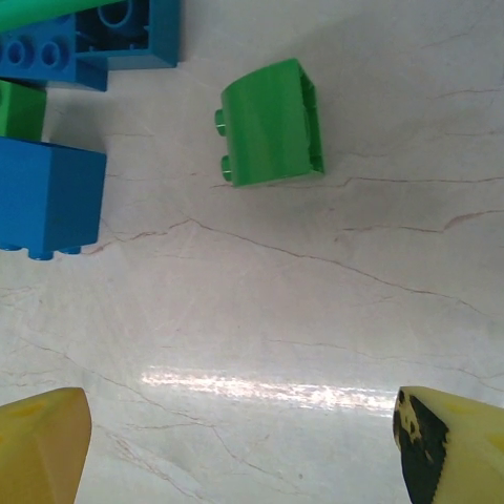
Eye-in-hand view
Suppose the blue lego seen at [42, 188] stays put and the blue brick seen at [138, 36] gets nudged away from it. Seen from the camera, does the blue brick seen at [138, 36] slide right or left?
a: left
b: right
b

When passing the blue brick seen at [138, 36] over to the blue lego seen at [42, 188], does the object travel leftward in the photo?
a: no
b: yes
b

